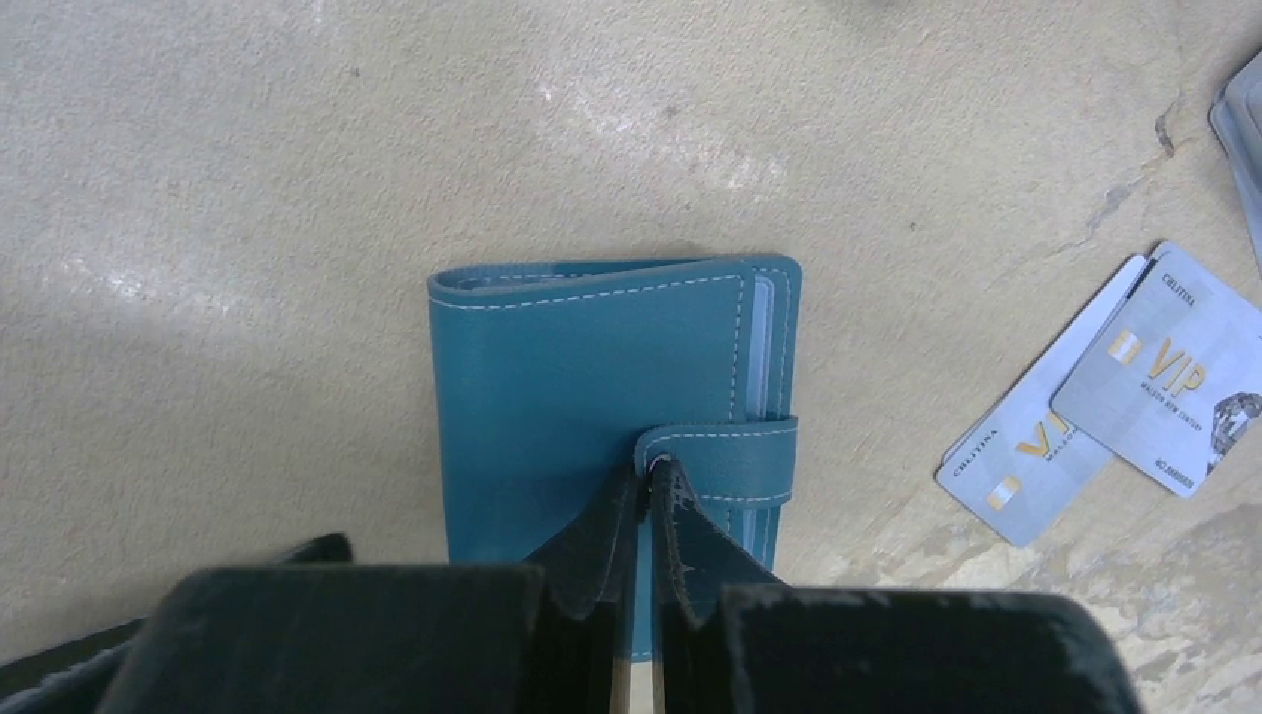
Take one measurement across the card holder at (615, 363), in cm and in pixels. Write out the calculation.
Actual span ≈ 8.0 cm
Edge pixels: (438, 411), (789, 411)
Apparent span = 789 - 438 = 351 px
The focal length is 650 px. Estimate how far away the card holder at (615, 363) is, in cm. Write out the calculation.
Depth = focal length * actual span / apparent span = 650 * 8.0 / 351 = 14.8 cm
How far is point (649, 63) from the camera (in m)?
0.13
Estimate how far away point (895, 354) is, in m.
0.17
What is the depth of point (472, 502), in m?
0.14
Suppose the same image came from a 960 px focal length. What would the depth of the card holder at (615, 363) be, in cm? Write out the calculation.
Depth = focal length * actual span / apparent span = 960 * 8.0 / 351 = 21.9 cm
